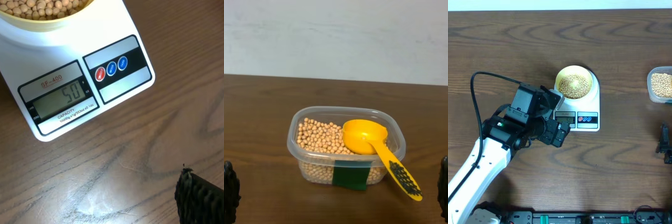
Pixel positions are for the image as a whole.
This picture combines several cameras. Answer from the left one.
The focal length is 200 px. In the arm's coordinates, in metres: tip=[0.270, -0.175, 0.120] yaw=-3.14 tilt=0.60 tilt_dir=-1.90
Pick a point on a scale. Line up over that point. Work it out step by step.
Scale: pixel (3, 46)
Spot straight below the gripper: (58, 155)
Gap right in the picture ≈ -0.057 m
Gap up in the picture ≈ 0.104 m
Picture right, in the arm's axes = (cos(yaw), sin(yaw)) = (cos(-3.14), sin(-3.14)) = (-1.000, -0.002)
Picture up, in the arm's axes = (-sin(yaw), cos(yaw)) = (0.002, -1.000)
Move = gap right × picture right + gap up × picture up = -0.057 × (-1.000, -0.002) + 0.104 × (0.002, -1.000) = (0.057, -0.104) m
Target = tip + move = (0.270, -0.175) + (0.057, -0.104) = (0.327, -0.279) m
Length of the move = √(0.057² + (-0.104)²) = 0.119 m
Lined up already (within 0.02 m)? 0.119 ≥ 0.02, so no
